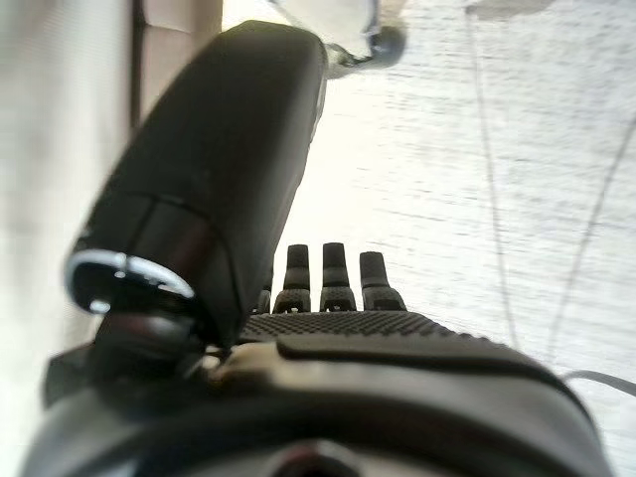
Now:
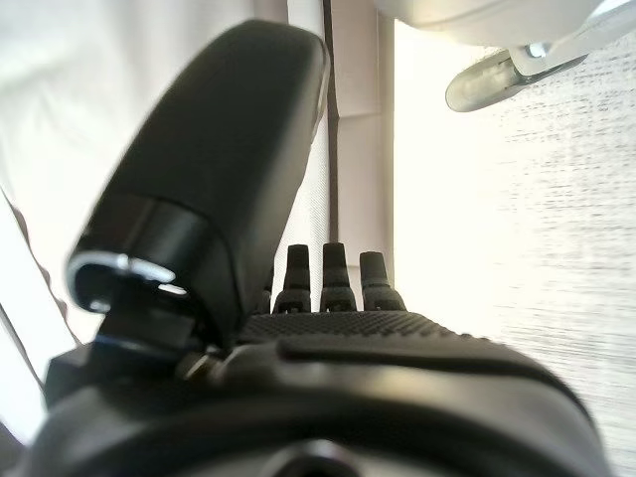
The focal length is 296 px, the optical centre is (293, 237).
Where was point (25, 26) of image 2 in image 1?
out of view
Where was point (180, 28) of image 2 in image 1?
out of view
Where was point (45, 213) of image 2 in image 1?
out of view
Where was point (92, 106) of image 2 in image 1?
out of view
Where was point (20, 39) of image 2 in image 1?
out of view
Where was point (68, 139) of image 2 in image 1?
out of view
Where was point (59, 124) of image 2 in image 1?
out of view
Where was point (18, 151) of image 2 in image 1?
out of view
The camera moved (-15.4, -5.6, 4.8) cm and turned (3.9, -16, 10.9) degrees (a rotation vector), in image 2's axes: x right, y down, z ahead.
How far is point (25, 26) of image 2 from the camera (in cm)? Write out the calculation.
Match in image 1: out of view, so can't triangulate
Depth by eye ≈ 31.3 cm
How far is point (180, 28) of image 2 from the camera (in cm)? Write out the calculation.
Match in image 1: out of view, so can't triangulate
Depth by eye ≈ 29.1 cm
